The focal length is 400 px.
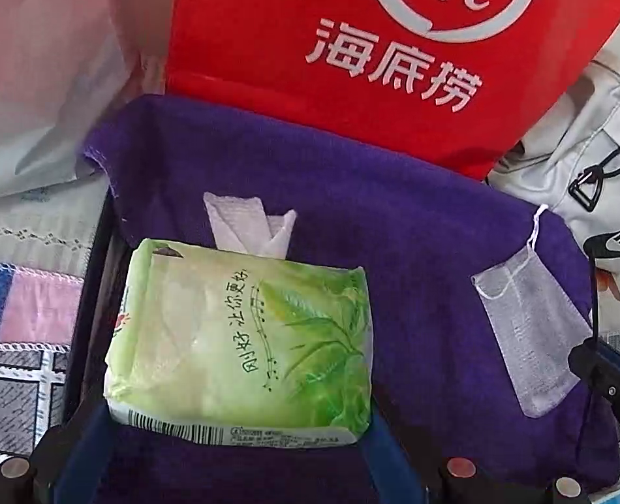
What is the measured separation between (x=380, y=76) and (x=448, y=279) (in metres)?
0.131

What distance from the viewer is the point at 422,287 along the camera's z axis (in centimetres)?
23.5

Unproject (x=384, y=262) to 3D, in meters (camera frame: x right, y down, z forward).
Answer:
(0.043, 0.006, 0.231)

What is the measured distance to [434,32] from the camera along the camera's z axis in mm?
169

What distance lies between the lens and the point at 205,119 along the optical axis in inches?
7.70

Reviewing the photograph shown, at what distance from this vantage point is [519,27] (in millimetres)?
162

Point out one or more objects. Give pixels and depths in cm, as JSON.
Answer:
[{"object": "green tissue pack", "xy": [244, 343], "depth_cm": 9.8}, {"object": "purple towel", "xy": [374, 196], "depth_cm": 24.2}, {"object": "pouch", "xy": [528, 327], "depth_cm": 25.1}]

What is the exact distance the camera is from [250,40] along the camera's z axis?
17.3cm

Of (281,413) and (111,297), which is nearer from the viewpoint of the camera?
(281,413)

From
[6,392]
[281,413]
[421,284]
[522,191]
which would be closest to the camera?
[281,413]

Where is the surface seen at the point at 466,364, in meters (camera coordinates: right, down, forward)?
(0.097, 0.065, 0.224)

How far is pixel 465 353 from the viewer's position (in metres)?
0.228

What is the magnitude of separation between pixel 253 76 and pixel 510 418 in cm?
25.2

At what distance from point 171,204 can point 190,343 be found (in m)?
0.112

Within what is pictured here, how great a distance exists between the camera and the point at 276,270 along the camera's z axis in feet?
0.368

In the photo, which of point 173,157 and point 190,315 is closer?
point 190,315

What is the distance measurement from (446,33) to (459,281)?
0.501 feet

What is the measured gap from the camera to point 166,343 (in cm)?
9.3
